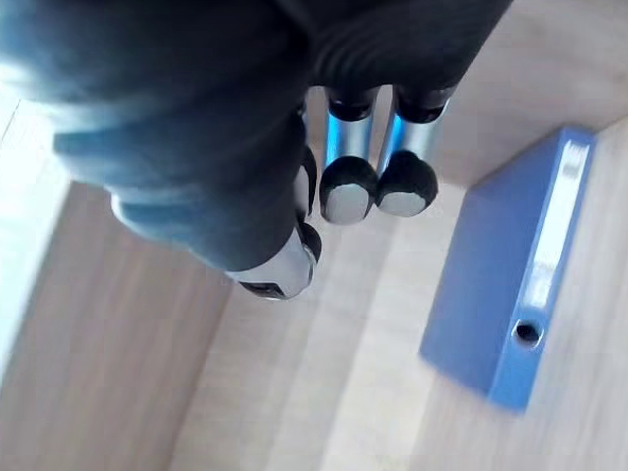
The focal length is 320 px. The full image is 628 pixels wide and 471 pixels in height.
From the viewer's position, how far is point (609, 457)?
19.2 centimetres

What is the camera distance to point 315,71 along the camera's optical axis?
0.211ft

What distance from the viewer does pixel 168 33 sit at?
0.040 m

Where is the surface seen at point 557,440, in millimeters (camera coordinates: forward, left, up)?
(234, -177, -149)

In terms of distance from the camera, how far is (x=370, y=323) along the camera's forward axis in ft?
1.653

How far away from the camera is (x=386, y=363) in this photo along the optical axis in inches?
19.50

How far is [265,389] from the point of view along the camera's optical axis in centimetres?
48.4

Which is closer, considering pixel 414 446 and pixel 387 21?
pixel 387 21

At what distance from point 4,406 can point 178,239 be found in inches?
8.07

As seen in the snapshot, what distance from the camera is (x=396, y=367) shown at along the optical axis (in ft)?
1.622

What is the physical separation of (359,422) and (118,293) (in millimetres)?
407

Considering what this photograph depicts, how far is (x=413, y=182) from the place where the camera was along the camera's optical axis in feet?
0.392

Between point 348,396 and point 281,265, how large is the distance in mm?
473

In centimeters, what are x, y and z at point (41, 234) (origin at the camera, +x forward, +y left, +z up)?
(17.1, 15.1, 0.0)

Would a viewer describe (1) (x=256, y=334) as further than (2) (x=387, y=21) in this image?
Yes

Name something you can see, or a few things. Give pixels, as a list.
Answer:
- folder (509,288)

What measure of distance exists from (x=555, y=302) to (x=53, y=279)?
0.373 m

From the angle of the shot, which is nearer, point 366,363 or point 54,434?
point 54,434
